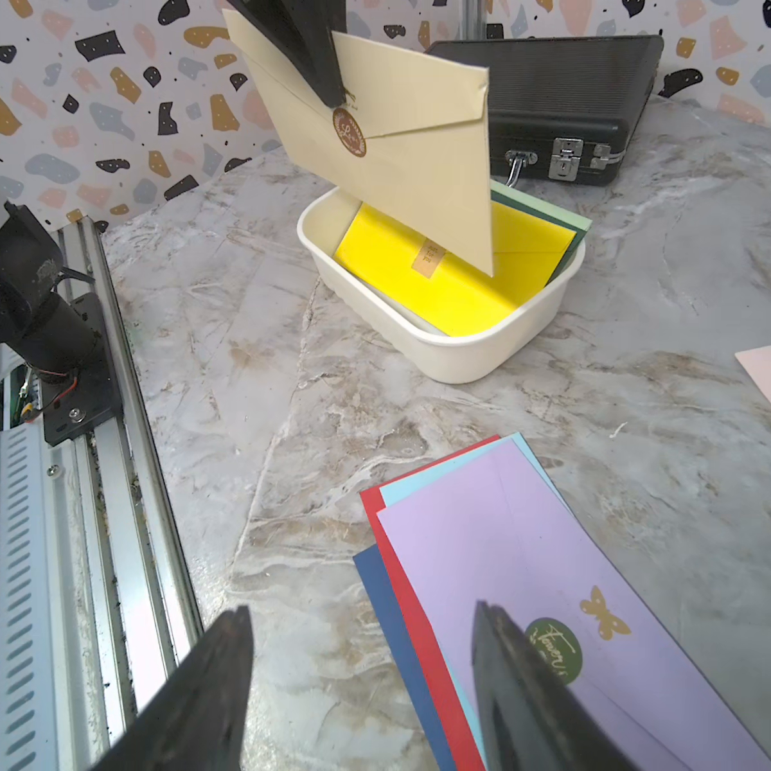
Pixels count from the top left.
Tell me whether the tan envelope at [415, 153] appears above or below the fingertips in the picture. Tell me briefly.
In the picture, the tan envelope at [415, 153] is above the fingertips.

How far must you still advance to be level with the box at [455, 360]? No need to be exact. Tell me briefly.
Approximately 9 inches.

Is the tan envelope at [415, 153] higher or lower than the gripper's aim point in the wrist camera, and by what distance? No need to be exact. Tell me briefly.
Should be 3 inches up.

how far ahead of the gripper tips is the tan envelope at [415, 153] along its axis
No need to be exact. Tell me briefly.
Around 8 inches to go.

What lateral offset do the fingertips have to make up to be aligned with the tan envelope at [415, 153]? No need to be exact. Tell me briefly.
1 inch right, roughly.

